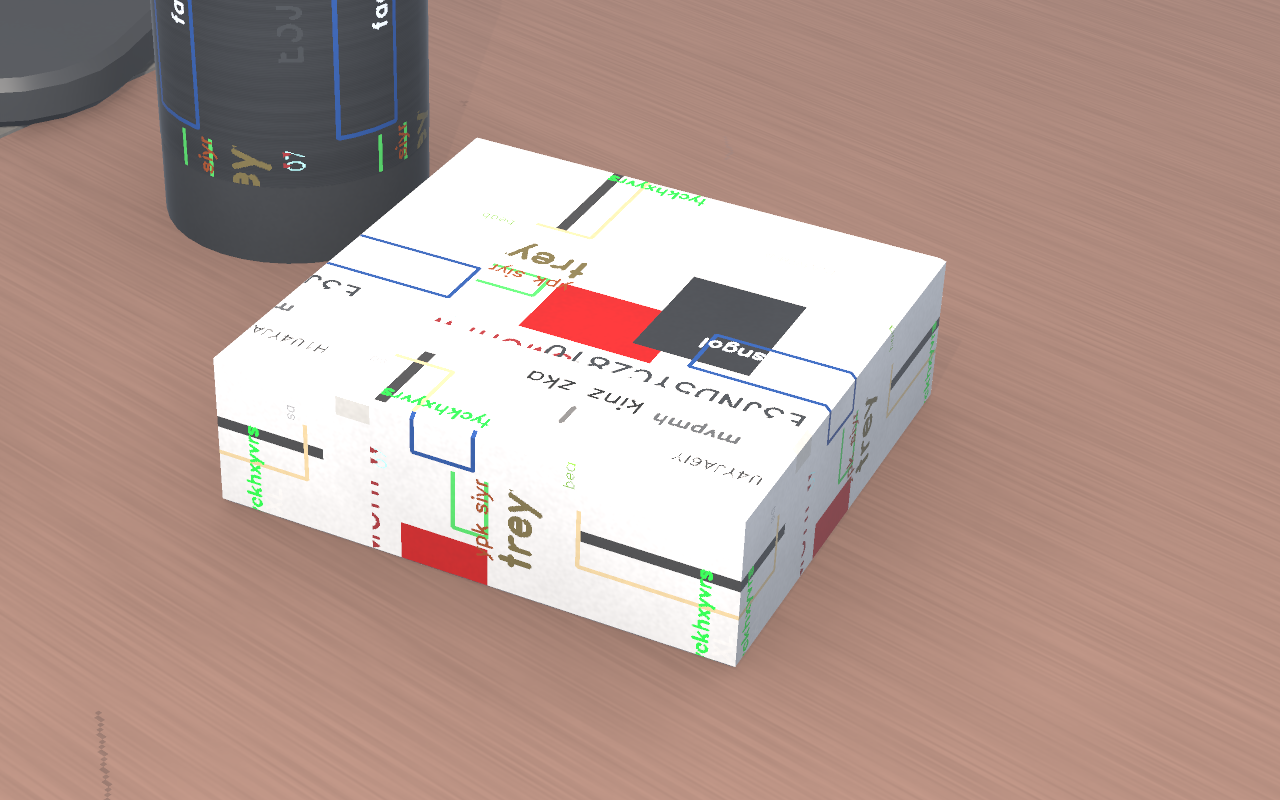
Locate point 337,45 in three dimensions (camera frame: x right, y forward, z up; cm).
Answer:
(-5.0, 41.7, 5.9)

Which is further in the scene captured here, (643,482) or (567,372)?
(567,372)

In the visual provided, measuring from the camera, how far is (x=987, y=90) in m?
0.503

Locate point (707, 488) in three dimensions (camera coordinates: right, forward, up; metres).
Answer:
(0.009, 0.339, -0.012)

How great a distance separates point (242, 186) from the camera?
430mm

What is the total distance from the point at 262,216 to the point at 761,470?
12.7 centimetres

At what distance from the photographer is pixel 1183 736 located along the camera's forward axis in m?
0.341

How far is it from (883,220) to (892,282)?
0.237 feet

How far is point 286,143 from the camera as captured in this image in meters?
0.424

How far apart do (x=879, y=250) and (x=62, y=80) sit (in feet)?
0.554

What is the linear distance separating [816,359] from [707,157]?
0.116 m

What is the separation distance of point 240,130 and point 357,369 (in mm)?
79

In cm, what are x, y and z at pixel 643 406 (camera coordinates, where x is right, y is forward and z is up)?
(0.0, 35.6, -0.1)

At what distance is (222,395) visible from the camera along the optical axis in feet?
1.202

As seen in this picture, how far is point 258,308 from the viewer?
42.4 centimetres

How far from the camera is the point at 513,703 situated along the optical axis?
0.342 metres

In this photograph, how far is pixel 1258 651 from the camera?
357mm

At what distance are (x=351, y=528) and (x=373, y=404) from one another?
0.023 meters

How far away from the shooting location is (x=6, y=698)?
339 millimetres
